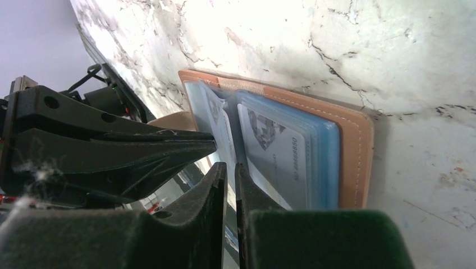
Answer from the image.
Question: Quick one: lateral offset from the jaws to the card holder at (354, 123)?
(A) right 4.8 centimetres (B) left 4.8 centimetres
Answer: A

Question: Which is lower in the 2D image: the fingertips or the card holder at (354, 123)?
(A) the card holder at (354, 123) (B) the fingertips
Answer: B

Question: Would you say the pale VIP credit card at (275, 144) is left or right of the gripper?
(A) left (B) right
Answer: B

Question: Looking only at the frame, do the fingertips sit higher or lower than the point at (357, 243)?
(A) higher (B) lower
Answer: A

